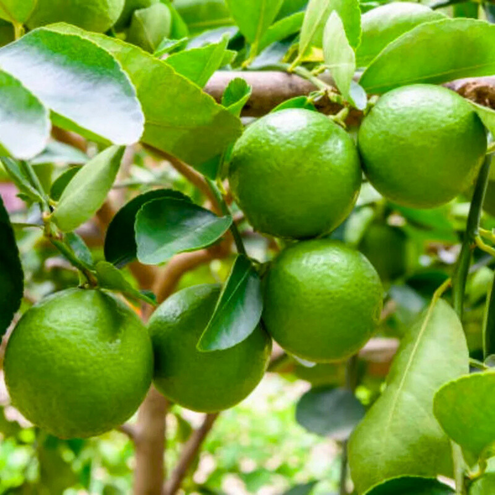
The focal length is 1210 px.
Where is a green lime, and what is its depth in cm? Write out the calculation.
Position in the image: (78, 362)
Edges: (21, 413), (134, 313)
Size in the image = √((134 - 21)² + (413 - 313)²) = 151 px
Actual size ≈ 5.1 cm
Distance from the camera = focal length × actual size / size in the image = 1210 × 5.1 / 151 = 40.9 cm
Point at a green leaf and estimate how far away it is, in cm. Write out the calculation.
Position in the image: (172, 105)
Edges: (59, 24), (221, 152)
Size in the image = √((221 - 59)² + (152 - 24)²) = 206 px
Actual size ≈ 6.8 cm
Distance from the camera = focal length × actual size / size in the image = 1210 × 6.8 / 206 = 39.9 cm
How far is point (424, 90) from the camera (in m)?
0.423
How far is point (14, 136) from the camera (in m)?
0.320
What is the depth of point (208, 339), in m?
0.400
